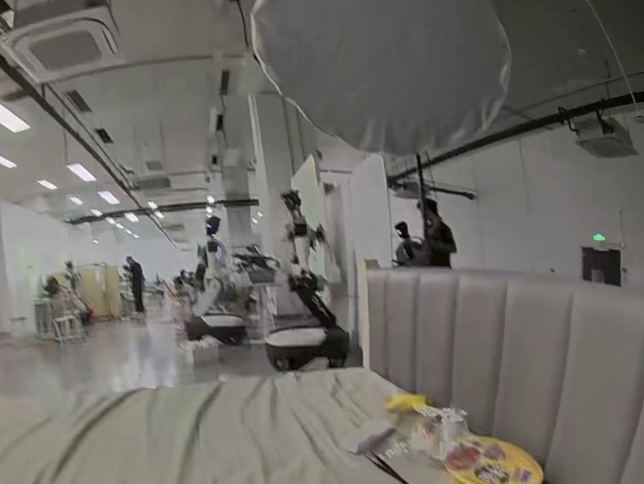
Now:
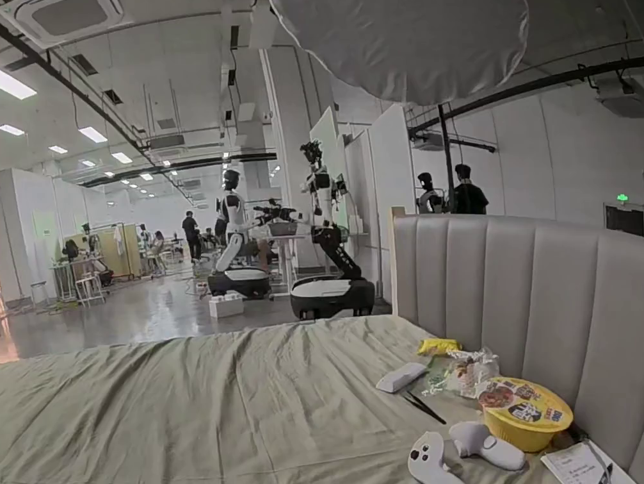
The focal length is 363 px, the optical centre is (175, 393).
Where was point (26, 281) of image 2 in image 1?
[6, 315]
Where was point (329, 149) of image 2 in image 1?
[309, 197]
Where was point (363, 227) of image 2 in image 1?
[341, 275]
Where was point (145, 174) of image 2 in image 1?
[131, 215]
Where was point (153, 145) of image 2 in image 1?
[140, 186]
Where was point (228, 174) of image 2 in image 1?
[210, 219]
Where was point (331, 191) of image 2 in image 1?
[309, 240]
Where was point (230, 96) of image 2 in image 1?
[217, 141]
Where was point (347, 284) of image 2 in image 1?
[322, 333]
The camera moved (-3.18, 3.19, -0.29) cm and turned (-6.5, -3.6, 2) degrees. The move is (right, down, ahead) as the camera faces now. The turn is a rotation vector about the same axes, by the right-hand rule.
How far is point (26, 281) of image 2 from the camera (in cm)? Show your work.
Same point in image 1: (6, 315)
Lens distortion: too large to triangulate
Depth by eye ≈ 681.5 cm
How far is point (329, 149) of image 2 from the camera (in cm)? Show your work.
Same point in image 1: (309, 197)
Lens distortion: too large to triangulate
Depth by eye ≈ 329.4 cm
